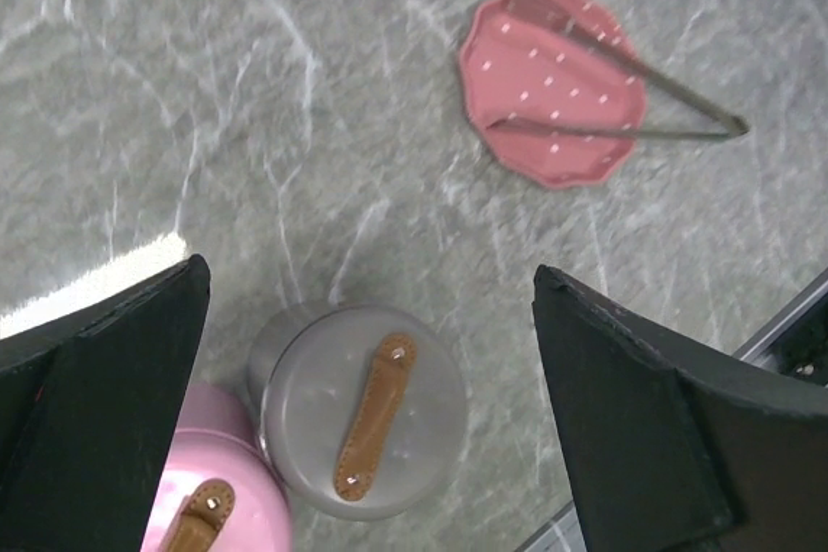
If I'm looking through this camera, how far away is the pink tub at (219, 509)?
(a) 10.1 inches
(b) 22.0 inches
Answer: (a) 10.1 inches
What does the grey tub at (358, 429) measure across?
(a) 4.3 inches
(b) 2.2 inches
(c) 8.3 inches
Answer: (a) 4.3 inches
how far between the plate at (550, 80) and the grey tub at (358, 429)
(a) 15.0 inches
(b) 10.1 inches
Answer: (a) 15.0 inches
